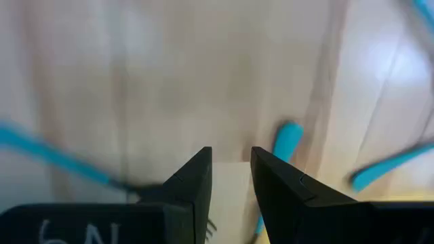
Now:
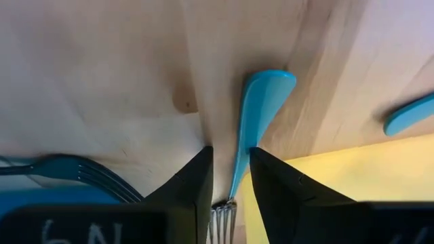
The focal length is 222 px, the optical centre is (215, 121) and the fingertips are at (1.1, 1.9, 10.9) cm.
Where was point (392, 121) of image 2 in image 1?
[356, 178]
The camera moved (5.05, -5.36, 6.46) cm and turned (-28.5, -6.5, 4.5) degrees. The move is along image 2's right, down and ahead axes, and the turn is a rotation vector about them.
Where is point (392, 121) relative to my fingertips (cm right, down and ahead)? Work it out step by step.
Match in image 1: (356, 178)
Lens distortion: small
Corrected for the turn = (356, 178) rotated by (28.5, 6.5, -4.5) degrees = (396, 52)
Parallax in y = 52 - 121 = -69 px
Pixels from centre = 52 - 121 = -69 px
Depth = (focal length * move down - pixels from centre * move ahead) / parallax = (222 * (-5.36) - (-69) * 6.46) / (-69) = (-1189.92 - (-445.74)) / (-69) = -744.18 / (-69) = 10.8 cm
Right of the camera = (x - centre x) * depth / focal length = (392 - 215) * 10.8 / 222 = 8.6 cm
Down from the camera = (y - centre y) * depth / focal length = (121 - 121) * 10.8 / 222 = 0.0 cm
From the fingertips = (right, down, depth) - fingertips = (8.6, 0.0, 10.8) - (1.1, 1.9, 10.9) = (7.5, -1.9, -0.1) cm
Is that point where the fingertips would close? no
